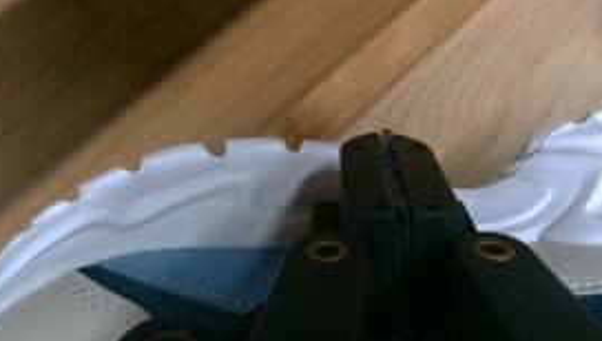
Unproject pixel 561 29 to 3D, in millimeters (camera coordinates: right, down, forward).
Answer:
(119, -65, 211)

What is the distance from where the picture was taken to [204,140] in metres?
0.215

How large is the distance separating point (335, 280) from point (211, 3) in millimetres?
201

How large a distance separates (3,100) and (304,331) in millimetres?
229

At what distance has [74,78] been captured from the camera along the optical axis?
236 mm

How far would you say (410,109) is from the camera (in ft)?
0.685

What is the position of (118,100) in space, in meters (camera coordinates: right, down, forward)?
(-0.082, -0.031, 0.228)

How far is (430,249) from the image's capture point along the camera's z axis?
3.42 inches

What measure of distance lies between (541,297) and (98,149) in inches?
7.89

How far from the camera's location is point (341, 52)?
222 mm

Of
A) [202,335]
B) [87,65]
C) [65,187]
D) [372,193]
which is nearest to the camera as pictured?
[202,335]

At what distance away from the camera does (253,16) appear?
0.235 metres

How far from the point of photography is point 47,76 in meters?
0.238

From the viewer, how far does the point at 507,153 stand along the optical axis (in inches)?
7.71

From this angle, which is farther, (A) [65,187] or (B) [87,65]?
(B) [87,65]

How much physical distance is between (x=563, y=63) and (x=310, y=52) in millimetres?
114

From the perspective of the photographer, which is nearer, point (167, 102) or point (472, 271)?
point (472, 271)

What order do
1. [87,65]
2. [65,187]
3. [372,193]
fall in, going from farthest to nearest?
[87,65], [65,187], [372,193]

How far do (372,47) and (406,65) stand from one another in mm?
17

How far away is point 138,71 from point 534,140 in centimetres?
18.0

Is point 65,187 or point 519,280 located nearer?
point 519,280

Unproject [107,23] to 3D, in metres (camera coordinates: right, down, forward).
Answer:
(-0.093, -0.071, 0.244)

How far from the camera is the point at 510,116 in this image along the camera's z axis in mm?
201
